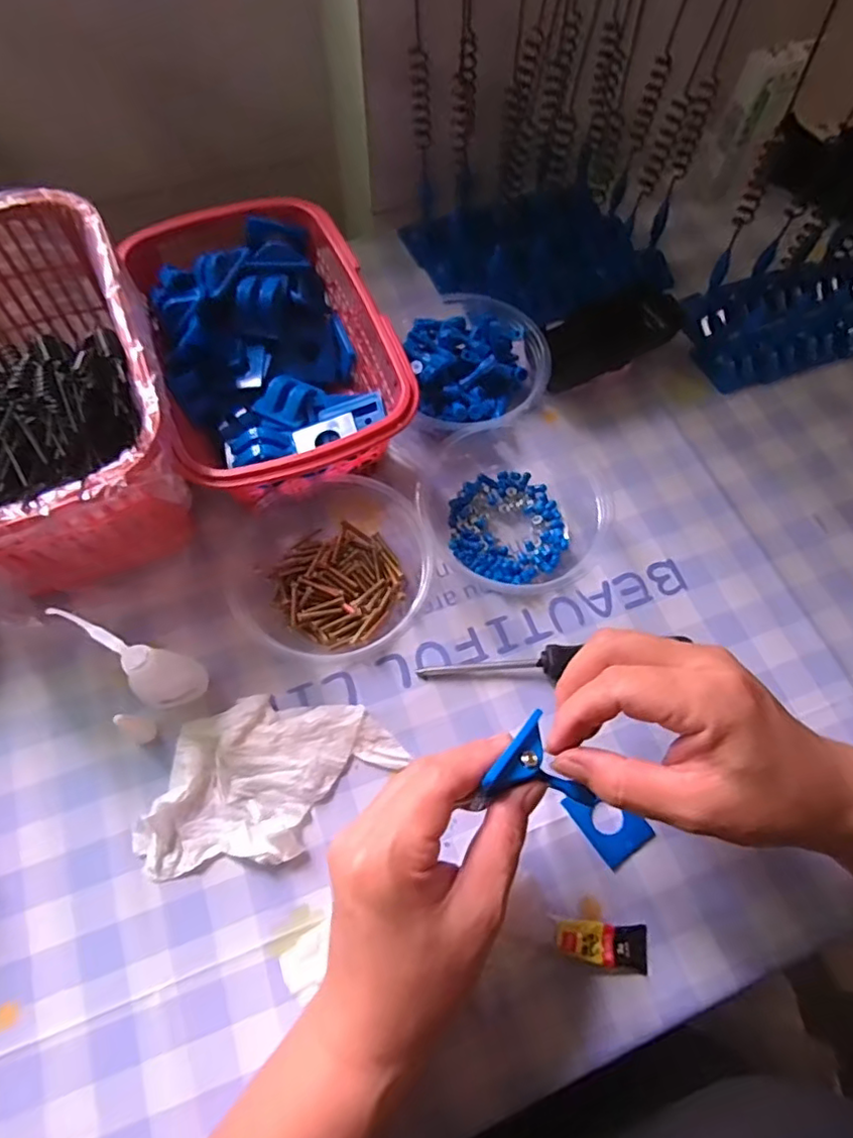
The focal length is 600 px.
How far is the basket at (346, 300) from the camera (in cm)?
40.0
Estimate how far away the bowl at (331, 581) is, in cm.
36.2
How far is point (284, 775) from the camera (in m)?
0.318
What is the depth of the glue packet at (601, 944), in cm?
29.4
